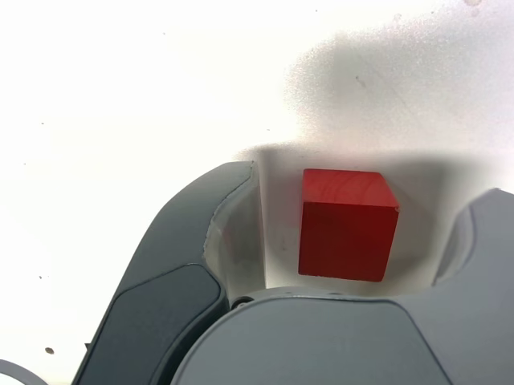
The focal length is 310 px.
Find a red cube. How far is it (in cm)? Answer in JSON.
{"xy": [350, 210], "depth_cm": 13.2}
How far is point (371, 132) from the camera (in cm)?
15.4
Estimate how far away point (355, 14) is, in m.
0.134
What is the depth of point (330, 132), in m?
0.158
